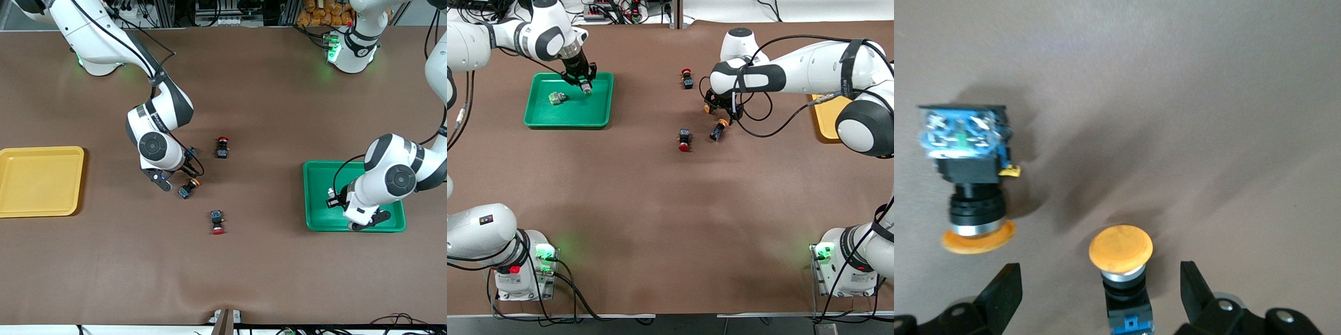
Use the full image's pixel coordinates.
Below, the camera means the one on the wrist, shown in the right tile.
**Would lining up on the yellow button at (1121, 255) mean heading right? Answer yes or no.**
yes

